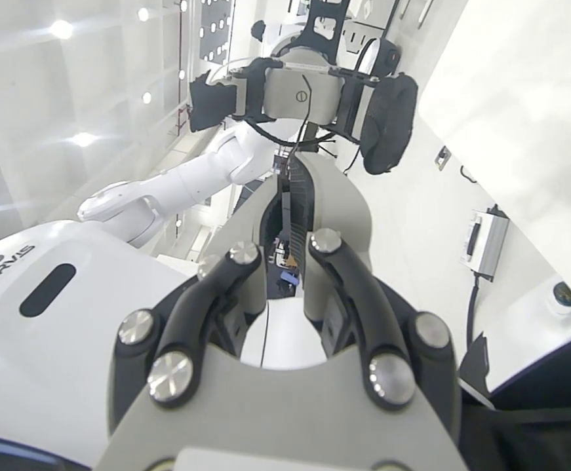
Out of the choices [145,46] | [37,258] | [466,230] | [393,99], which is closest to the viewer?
[393,99]

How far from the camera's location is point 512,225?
1.165m

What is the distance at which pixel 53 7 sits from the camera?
3585 mm

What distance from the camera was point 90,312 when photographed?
378mm

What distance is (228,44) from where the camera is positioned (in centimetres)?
652.4

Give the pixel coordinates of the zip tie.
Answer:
(303, 121)

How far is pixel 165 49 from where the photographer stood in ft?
18.841

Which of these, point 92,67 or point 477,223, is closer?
point 477,223

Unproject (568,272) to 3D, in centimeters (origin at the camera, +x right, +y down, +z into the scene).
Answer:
(27.1, 3.1, 29.5)

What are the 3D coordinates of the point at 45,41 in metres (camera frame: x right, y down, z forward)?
(-3.483, -2.799, 3.699)

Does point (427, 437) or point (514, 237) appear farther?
point (514, 237)

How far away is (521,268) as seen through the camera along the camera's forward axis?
3.623ft

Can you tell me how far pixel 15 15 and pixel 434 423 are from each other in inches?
221.49

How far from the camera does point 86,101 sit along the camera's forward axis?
15.141 ft

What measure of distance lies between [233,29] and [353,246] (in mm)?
8167

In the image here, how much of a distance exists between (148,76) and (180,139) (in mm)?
1685

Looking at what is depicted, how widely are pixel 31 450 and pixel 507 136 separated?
0.640 meters

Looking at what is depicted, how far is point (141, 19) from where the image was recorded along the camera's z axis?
4.916 meters
